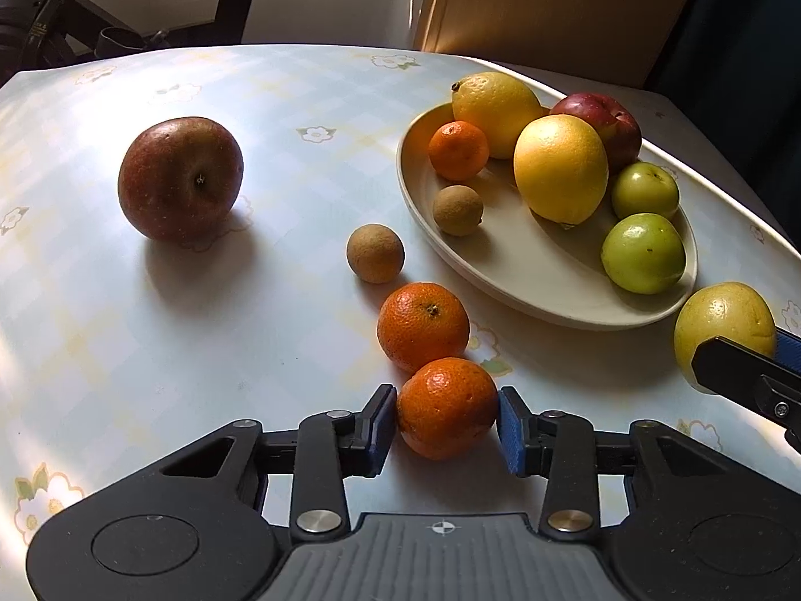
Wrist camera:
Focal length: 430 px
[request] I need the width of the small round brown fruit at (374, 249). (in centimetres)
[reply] 2.6 cm.
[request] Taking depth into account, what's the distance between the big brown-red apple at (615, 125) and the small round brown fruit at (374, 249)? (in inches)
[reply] 6.8 in.
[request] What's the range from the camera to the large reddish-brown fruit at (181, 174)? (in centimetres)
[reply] 15.3 cm.
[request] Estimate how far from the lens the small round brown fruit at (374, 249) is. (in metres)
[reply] 0.185 m.
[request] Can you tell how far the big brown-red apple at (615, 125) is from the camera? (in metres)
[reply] 0.240 m.
